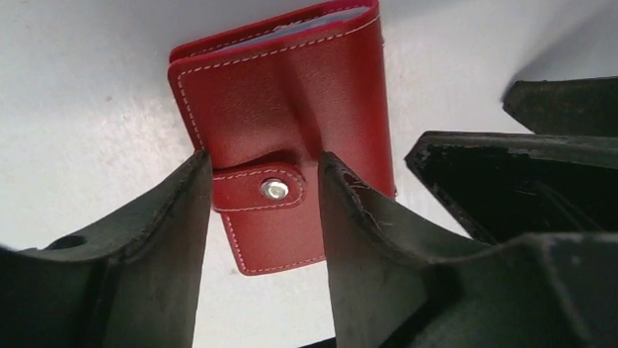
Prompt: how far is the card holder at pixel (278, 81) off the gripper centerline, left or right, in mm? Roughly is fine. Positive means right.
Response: 5

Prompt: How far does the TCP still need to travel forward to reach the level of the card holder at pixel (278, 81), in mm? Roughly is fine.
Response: 13

